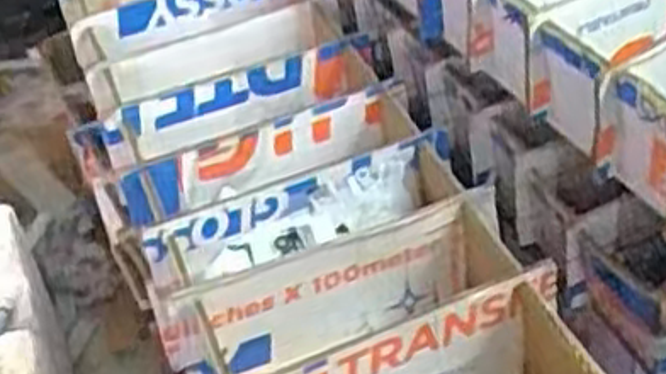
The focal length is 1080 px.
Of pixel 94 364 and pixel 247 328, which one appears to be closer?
pixel 247 328

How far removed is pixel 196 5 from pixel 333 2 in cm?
10.5

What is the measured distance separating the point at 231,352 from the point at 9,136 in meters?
0.75

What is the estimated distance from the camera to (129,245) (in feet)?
2.45

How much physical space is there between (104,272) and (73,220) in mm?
113

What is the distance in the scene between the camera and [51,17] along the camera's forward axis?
4.186 ft

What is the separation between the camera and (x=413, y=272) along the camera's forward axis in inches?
23.80

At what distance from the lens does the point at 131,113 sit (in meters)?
0.70

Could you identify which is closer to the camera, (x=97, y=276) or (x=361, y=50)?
(x=361, y=50)

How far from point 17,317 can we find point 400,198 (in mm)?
292

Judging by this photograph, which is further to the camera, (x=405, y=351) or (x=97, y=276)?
(x=97, y=276)

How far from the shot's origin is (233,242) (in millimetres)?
625

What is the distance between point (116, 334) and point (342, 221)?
333mm

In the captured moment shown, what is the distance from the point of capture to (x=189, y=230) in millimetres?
610

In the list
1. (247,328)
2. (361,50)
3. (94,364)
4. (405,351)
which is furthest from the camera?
(94,364)

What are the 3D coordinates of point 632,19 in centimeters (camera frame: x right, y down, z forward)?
(17.1, -9.6, 60.4)

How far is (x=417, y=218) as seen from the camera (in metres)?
0.59

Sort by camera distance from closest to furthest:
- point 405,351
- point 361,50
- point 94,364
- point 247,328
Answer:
1. point 405,351
2. point 247,328
3. point 361,50
4. point 94,364

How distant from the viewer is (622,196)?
1.886ft

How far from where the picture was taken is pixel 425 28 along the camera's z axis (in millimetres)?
718

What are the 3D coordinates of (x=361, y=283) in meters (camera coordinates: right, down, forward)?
(0.016, 0.052, 0.598)

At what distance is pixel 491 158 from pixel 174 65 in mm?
243

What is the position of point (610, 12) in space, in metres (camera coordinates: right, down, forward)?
(0.155, -0.097, 0.593)
